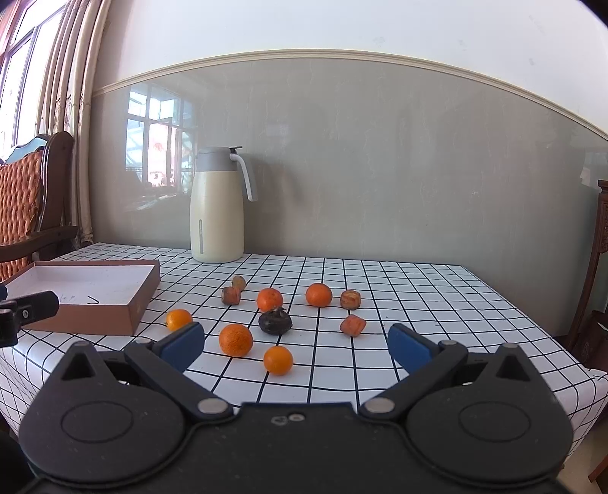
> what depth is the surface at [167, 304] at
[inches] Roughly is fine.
17
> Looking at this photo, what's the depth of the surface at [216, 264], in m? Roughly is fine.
0.67
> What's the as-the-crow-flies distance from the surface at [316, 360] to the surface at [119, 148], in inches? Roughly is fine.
36
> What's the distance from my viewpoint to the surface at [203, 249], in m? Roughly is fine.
0.66
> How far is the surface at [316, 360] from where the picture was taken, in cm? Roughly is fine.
32
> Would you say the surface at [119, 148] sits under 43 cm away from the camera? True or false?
False
